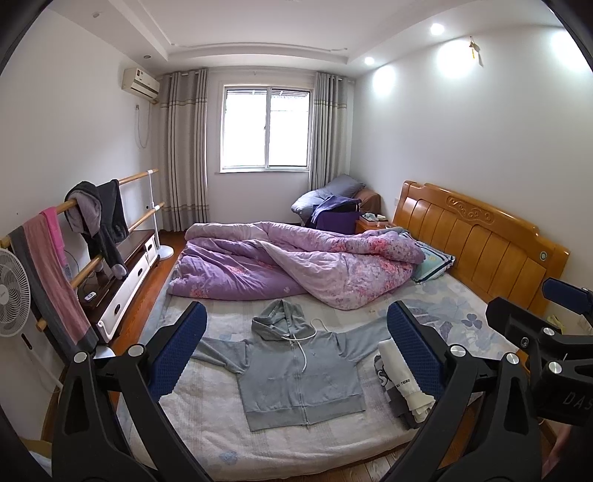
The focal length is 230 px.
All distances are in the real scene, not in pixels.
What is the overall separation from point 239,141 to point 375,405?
370.4cm

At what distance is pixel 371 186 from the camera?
3.13 m

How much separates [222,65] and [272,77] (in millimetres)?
844

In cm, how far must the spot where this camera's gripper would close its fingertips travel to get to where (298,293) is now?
122.0

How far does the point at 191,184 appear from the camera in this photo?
322.8 centimetres

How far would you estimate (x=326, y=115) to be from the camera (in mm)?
3265

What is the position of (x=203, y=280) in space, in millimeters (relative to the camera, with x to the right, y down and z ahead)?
(-543, 242, 1245)

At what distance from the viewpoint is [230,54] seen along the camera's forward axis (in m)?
2.17

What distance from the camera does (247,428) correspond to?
0.56m

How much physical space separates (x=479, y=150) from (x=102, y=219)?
10.020 feet

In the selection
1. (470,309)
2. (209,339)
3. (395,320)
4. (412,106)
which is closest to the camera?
(395,320)

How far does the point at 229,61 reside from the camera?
2.44m

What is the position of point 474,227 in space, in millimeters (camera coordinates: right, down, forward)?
(1356, -94, 1344)

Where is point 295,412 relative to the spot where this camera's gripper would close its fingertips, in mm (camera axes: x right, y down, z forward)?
(-3, 583, 509)

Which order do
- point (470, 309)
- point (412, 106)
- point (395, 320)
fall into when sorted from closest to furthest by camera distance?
point (395, 320)
point (470, 309)
point (412, 106)

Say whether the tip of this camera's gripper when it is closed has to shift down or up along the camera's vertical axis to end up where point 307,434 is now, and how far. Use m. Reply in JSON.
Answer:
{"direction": "down", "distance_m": 0.620}

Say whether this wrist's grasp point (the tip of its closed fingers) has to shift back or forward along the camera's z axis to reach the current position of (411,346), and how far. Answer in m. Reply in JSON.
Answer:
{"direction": "back", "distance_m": 0.046}

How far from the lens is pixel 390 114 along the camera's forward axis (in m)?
2.44

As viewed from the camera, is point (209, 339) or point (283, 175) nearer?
point (209, 339)

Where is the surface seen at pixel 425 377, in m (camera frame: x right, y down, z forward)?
(0.058, 0.062, 0.076)

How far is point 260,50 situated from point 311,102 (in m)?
1.25

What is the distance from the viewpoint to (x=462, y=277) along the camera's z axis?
1.41 metres

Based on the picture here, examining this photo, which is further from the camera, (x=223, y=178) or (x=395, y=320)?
(x=223, y=178)

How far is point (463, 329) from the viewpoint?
0.98 m

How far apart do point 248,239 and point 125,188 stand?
1.91 meters

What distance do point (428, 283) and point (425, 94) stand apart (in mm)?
1901
